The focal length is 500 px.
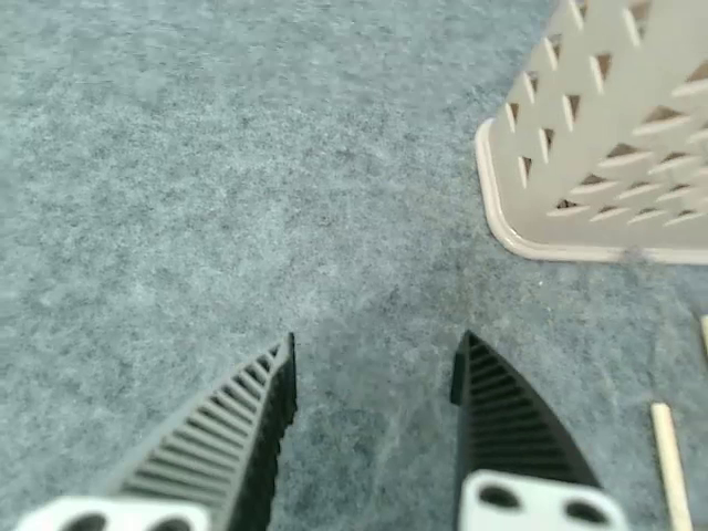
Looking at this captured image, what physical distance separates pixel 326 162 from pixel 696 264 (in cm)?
14.2

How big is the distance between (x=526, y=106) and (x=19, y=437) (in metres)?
0.18

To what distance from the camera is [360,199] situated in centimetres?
18.3

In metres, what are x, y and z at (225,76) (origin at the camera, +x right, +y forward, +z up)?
(-0.050, 0.199, 0.077)

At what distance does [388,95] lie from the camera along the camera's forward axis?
8.01 inches

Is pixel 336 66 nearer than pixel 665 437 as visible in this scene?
No

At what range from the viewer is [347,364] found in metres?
0.16

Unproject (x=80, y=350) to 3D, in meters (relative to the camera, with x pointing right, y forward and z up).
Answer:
(-0.082, 0.152, -0.024)

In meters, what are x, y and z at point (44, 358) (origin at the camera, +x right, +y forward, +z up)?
(-0.092, 0.150, -0.026)

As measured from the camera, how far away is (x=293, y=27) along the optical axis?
0.703 feet

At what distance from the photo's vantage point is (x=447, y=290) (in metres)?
0.17

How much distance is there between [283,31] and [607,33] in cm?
13.6

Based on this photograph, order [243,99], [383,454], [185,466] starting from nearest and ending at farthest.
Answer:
[185,466] < [383,454] < [243,99]

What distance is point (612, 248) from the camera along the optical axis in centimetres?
18.4

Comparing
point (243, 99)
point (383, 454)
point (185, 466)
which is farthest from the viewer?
point (243, 99)

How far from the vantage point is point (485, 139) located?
19.0cm

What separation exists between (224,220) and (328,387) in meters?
0.07

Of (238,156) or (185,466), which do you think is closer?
(185,466)

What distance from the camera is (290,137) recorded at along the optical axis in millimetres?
190

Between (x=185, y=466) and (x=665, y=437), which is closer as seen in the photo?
(x=185, y=466)

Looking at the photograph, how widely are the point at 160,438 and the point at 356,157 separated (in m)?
0.13

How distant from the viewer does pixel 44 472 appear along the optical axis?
13.8cm

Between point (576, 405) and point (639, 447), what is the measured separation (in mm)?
23
